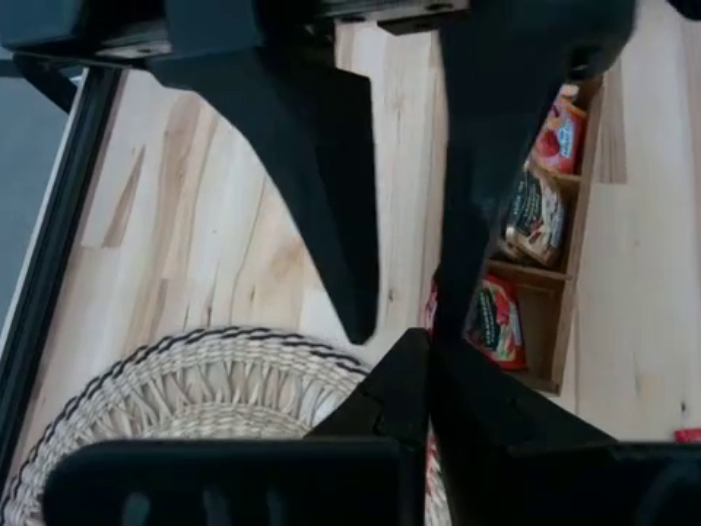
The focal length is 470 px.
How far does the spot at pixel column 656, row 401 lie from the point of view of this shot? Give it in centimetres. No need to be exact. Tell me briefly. The spot at pixel column 656, row 401 lies at roughly 32 centimetres from the camera.
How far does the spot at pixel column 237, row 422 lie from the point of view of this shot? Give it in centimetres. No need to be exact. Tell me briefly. The spot at pixel column 237, row 422 lies at roughly 37 centimetres from the camera.
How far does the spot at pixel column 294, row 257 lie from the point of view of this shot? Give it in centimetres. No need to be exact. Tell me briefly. The spot at pixel column 294, row 257 lies at roughly 40 centimetres from the camera.
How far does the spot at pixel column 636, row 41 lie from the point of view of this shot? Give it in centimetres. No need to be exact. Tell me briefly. The spot at pixel column 636, row 41 lies at roughly 41 centimetres from the camera.
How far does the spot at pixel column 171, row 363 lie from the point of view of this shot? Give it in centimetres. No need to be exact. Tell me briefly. The spot at pixel column 171, row 363 lies at roughly 39 centimetres from the camera.
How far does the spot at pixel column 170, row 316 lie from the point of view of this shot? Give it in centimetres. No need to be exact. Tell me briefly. The spot at pixel column 170, row 316 lies at roughly 41 centimetres from the camera.
